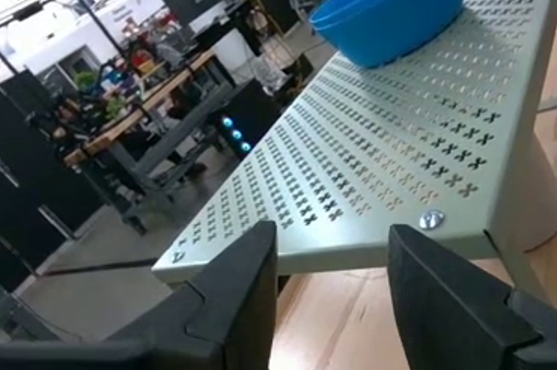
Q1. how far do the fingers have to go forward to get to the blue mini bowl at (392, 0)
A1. 248 mm.

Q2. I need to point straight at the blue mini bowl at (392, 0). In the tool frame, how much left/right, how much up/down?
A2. Right 53 mm / up 47 mm.

